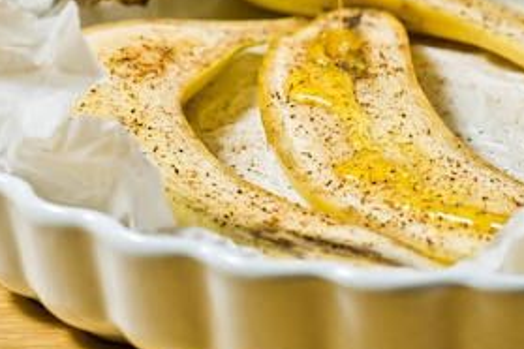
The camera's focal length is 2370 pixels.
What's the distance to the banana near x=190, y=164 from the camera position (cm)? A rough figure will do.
About 70 cm
